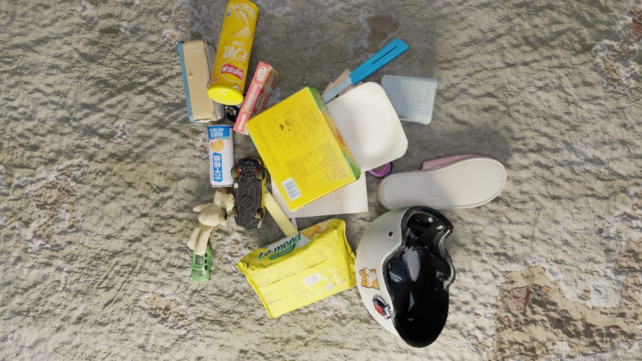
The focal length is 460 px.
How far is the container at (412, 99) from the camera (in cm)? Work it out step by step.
Edge pixels: (380, 84), (436, 84)
Physical size ≈ 11.7 cm
Apparent size = 436 - 380 = 56 px
Distance from the camera = focal length × physical size / apparent size = 460 × 11.7 / 56 = 96.1 cm
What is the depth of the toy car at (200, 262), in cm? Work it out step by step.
Edge pixels: (207, 243), (206, 281)
Physical size ≈ 8.5 cm
Apparent size = √((207 - 206)² + (281 - 243)²) = 38 px
Distance from the camera = focal length × physical size / apparent size = 460 × 8.5 / 38 = 102.9 cm
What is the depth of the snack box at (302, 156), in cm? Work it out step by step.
Edge pixels: (278, 102), (327, 194)
Physical size ≈ 21.2 cm
Apparent size = √((327 - 278)² + (194 - 102)²) = 104 px
Distance from the camera = focal length × physical size / apparent size = 460 × 21.2 / 104 = 93.8 cm
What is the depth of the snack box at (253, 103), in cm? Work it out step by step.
Edge pixels: (270, 65), (242, 133)
Physical size ≈ 15.7 cm
Apparent size = √((270 - 242)² + (133 - 65)²) = 74 px
Distance from the camera = focal length × physical size / apparent size = 460 × 15.7 / 74 = 97.6 cm
